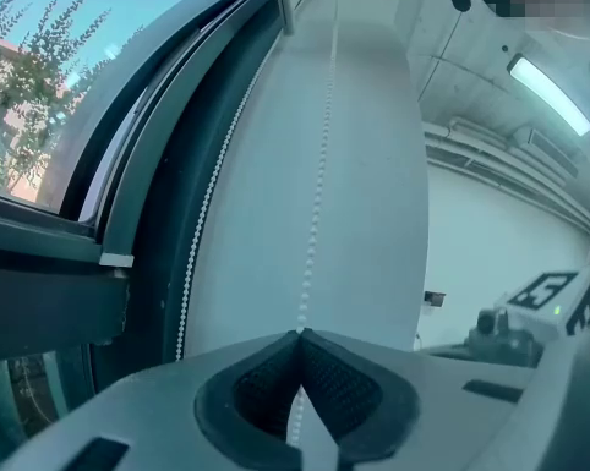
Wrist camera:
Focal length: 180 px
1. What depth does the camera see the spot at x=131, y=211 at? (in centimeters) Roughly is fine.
approx. 13 centimeters
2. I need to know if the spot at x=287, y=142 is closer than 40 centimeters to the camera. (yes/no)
yes
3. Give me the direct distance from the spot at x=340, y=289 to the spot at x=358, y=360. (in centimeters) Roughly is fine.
approx. 9 centimeters
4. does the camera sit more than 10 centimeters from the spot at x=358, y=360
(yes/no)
no
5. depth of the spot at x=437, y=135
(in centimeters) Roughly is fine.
approx. 131 centimeters
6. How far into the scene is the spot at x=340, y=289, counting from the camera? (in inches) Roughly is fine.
approx. 6 inches
